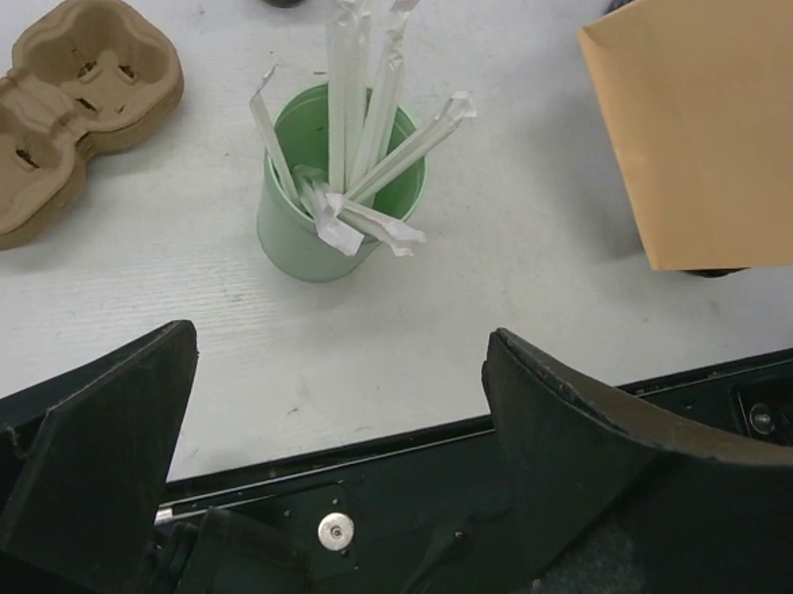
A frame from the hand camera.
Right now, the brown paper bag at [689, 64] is 36 centimeters from the gripper tips.
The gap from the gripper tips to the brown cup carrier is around 40 centimeters.
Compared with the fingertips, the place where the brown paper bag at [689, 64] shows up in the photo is higher.
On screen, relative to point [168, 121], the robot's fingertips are lower.
